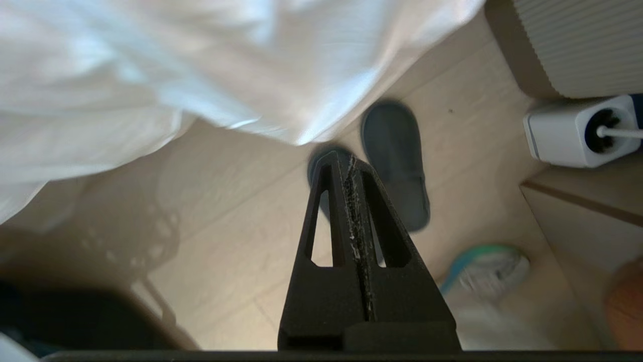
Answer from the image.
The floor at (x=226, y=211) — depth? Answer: 696 millimeters
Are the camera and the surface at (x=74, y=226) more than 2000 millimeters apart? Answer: No
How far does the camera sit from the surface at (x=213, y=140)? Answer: 656 millimeters
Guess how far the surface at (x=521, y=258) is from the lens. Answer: 732 millimeters
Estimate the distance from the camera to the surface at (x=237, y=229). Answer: 704 millimeters
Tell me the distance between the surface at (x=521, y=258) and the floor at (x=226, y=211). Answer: 671 millimeters
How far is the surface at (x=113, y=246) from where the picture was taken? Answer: 707 millimeters
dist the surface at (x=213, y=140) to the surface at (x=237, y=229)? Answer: 197 millimeters
